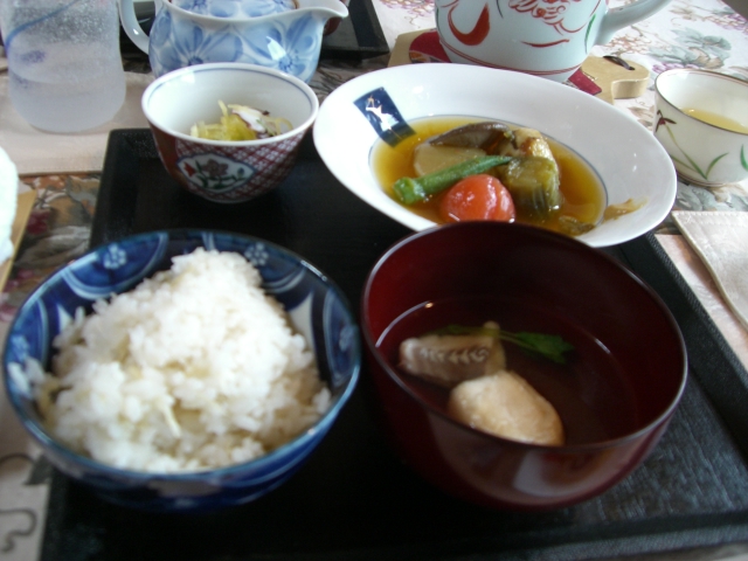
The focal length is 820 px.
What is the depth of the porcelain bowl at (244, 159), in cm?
46.5
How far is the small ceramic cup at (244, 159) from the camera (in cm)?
46.5
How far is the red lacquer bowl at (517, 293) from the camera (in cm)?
33.0
